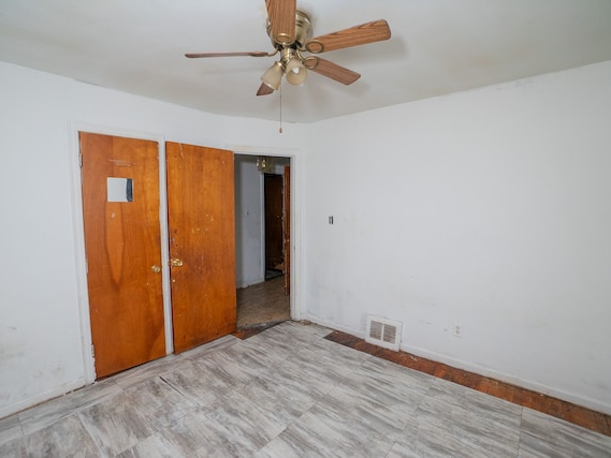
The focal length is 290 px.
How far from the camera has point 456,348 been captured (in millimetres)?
2691

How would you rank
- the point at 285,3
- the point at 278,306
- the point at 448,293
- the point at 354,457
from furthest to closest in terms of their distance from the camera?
the point at 278,306 > the point at 448,293 > the point at 354,457 > the point at 285,3

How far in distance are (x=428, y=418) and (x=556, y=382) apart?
110cm

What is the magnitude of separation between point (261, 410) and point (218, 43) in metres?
2.48

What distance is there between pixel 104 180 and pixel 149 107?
81 cm

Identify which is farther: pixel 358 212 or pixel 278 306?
pixel 278 306

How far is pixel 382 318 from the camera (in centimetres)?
310

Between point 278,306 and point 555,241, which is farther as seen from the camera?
point 278,306

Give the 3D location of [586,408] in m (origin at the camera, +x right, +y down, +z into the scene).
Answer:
(2.05, 1.31, 2.16)

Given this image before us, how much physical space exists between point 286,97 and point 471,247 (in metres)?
2.14

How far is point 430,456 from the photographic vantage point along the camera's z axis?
1.74 metres

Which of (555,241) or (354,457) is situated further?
(555,241)

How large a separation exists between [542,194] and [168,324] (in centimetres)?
344

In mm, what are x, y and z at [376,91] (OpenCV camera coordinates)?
(610, -1192, 2521)

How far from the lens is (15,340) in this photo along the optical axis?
202cm

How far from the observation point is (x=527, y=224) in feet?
7.63

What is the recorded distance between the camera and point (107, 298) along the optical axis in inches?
95.3

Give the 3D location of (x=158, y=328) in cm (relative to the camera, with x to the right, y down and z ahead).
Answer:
(-142, 96, 274)

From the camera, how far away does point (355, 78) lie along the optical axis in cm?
172

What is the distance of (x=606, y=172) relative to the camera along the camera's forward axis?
2.05m

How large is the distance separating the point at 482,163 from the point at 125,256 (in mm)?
3177

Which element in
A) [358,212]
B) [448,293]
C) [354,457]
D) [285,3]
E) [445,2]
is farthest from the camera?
[358,212]

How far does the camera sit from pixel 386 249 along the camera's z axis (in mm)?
3070
